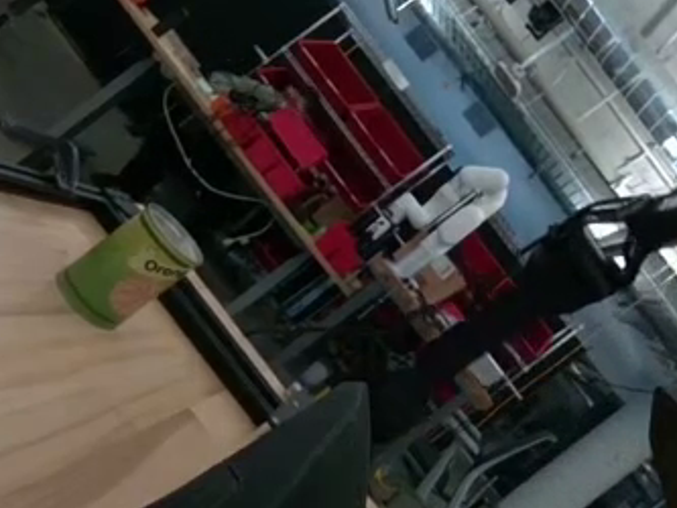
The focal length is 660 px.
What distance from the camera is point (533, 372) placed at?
13.524 feet

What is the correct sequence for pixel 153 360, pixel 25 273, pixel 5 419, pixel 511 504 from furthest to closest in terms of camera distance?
pixel 511 504
pixel 153 360
pixel 25 273
pixel 5 419

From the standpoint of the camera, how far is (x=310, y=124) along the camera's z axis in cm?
369.9

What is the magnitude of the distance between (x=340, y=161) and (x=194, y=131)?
783mm

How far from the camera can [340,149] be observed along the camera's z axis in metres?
3.823

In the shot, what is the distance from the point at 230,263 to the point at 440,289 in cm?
113.9

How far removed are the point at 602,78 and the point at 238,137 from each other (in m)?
2.482

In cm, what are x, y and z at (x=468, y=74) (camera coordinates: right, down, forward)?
(96.2, -131.5, 482.6)

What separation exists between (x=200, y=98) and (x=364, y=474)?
11.087 ft

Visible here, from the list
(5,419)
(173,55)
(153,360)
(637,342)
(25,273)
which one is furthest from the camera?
(637,342)

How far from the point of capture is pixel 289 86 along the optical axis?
154.37 inches

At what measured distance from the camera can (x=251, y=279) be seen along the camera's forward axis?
3584mm

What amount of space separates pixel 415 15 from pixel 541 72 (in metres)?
1.042

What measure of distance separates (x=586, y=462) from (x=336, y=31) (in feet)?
10.739

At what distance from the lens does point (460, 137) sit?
4802 millimetres

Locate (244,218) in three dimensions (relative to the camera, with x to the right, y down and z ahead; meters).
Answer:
(-0.460, -0.177, 3.560)

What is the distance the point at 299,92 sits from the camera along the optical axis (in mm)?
3916

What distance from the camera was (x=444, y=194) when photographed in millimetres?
2956

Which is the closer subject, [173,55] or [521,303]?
[521,303]

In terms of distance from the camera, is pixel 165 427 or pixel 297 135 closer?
pixel 165 427

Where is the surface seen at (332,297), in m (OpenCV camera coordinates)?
(-0.018, 0.226, 3.425)

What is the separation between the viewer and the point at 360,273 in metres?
3.239

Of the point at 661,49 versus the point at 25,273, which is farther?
the point at 661,49
